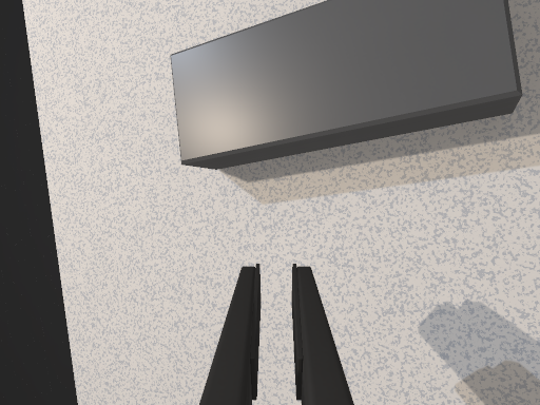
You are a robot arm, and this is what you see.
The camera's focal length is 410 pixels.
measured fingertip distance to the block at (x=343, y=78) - 70 mm
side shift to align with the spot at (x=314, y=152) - 16 mm to the right
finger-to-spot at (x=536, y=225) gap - 90 mm
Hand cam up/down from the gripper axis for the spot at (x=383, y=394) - down
